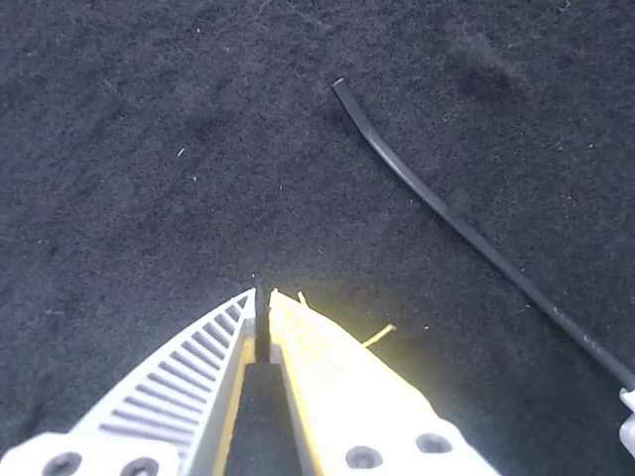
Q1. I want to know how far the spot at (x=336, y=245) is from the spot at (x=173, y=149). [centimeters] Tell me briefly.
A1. My estimate is 6.0 cm.

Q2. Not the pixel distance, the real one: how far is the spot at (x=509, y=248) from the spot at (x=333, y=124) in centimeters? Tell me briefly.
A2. It comes to 6.7 cm.

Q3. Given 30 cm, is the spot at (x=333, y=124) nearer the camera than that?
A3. Yes

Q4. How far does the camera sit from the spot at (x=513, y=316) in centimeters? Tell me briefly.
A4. Roughly 13.5 cm from the viewpoint.

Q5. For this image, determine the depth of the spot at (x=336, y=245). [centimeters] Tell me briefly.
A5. About 13.9 cm from the camera.

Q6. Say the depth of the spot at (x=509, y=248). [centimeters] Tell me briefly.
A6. About 13.9 cm.

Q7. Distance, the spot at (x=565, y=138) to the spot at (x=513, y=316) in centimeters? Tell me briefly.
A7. approx 6.0 cm

